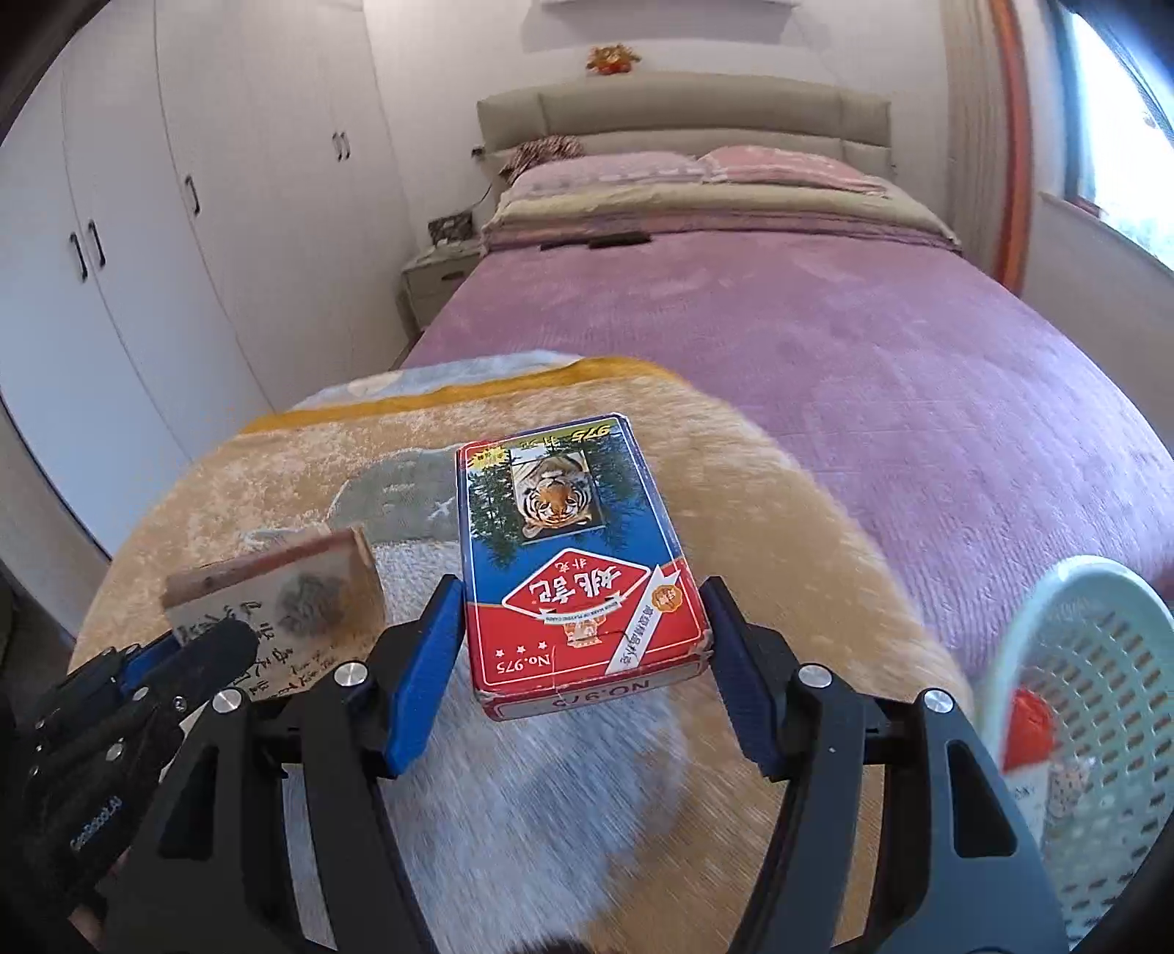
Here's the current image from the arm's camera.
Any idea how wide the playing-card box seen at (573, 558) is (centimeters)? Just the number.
5.8
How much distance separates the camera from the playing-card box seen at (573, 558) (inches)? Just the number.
4.6
